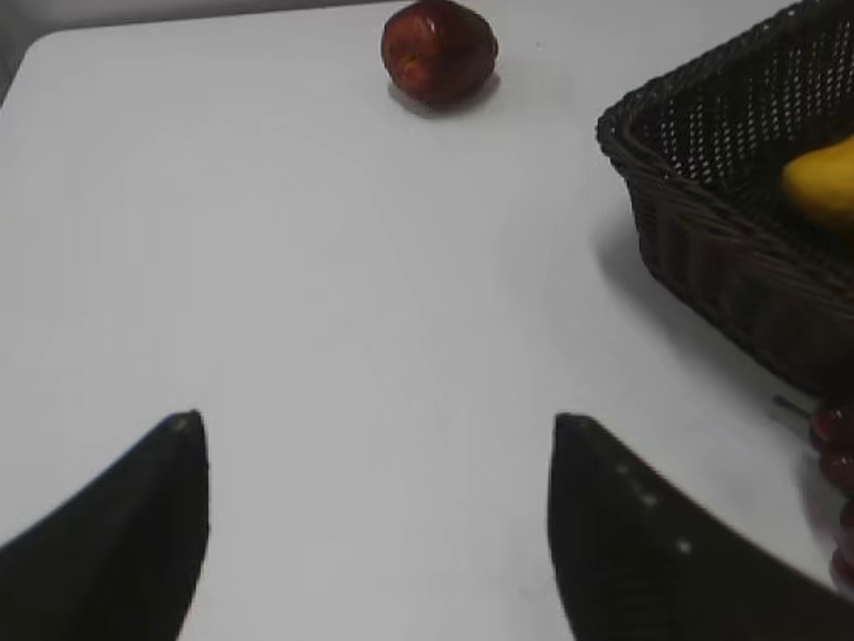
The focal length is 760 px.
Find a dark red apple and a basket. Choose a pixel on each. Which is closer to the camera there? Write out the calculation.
Dark red apple: pixel (439, 51), depth ≈ 55.2 cm
Basket: pixel (731, 250), depth ≈ 33.8 cm
Comparison: 33.8 < 55.2
Closer to the camera: basket
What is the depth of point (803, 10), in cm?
47.8
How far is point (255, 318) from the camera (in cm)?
45.8
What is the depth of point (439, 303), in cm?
45.5
